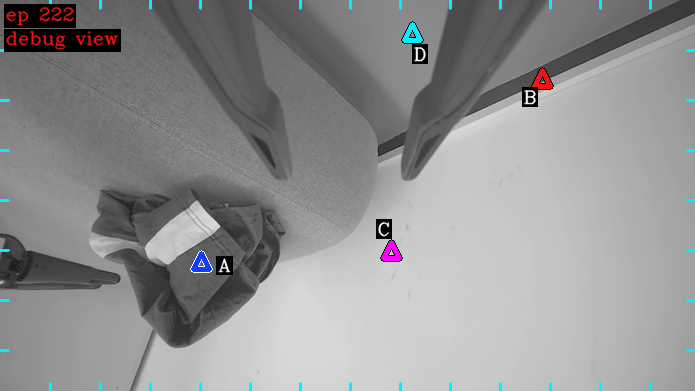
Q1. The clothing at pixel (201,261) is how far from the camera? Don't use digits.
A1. Thirty-two centimetres

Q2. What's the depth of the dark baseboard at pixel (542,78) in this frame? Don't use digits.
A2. Forty-eight centimetres

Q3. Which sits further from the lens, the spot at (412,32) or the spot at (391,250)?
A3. The spot at (391,250)

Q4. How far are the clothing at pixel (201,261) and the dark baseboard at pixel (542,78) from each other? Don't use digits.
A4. Sixty-two centimetres

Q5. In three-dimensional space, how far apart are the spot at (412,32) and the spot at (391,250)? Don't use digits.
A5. Forty-one centimetres

